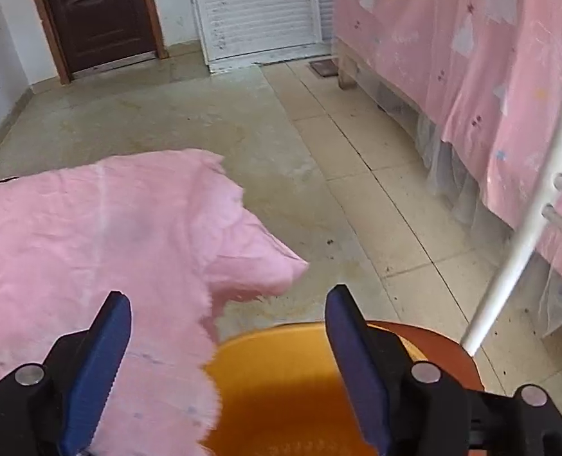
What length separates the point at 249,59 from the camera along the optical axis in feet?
7.794

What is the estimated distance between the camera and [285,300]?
111.4 centimetres

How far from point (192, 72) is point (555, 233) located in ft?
7.550

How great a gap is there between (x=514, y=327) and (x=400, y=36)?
1111 millimetres

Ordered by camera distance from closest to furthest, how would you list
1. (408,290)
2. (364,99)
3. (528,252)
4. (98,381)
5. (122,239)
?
(98,381)
(122,239)
(528,252)
(408,290)
(364,99)

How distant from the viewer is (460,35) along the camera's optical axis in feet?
3.471

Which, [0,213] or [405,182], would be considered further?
[405,182]

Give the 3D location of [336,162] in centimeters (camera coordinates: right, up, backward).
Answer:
(22.7, 25.9, -156.8)

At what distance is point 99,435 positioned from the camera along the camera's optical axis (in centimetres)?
14.8

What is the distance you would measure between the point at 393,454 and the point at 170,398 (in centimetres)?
13.5

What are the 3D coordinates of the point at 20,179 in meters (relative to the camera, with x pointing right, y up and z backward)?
(-0.242, 0.043, -0.309)

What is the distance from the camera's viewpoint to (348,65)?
1948 millimetres

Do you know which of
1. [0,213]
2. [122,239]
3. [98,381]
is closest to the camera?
[98,381]

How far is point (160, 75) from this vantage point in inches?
96.80

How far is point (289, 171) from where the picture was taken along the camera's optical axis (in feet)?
5.076

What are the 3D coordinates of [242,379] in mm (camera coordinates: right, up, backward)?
(-31, -136, -334)

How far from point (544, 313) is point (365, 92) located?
1.476 m

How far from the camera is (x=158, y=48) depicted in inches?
105.30

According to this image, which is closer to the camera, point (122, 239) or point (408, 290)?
point (122, 239)

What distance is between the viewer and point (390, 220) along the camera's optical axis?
1310 millimetres

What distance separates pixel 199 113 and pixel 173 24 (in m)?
1.184

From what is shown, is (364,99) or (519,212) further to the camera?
(364,99)

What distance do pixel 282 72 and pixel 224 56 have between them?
0.399 m
